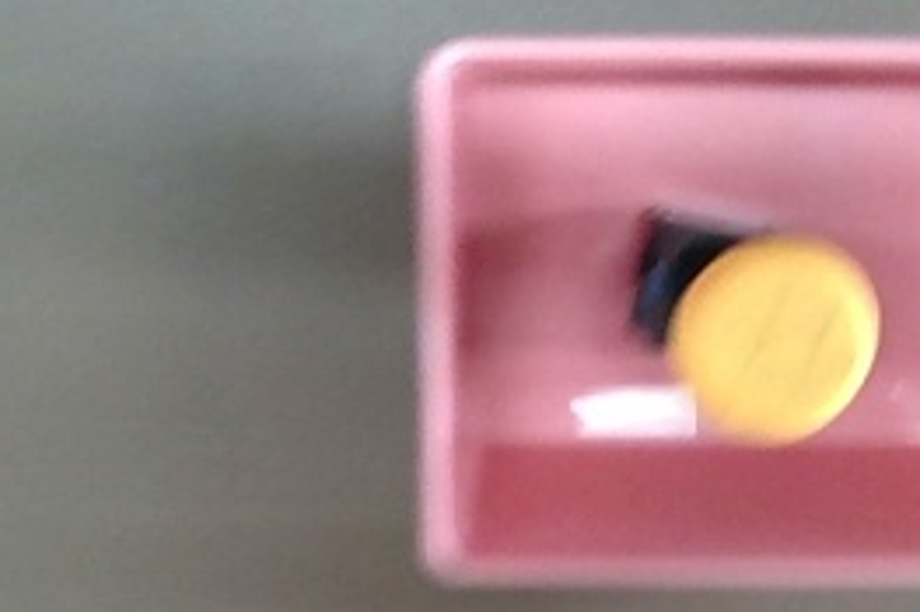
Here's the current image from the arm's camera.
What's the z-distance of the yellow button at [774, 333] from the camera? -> The depth is 0.259 meters.
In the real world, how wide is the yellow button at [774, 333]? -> 0.040 meters, roughly.
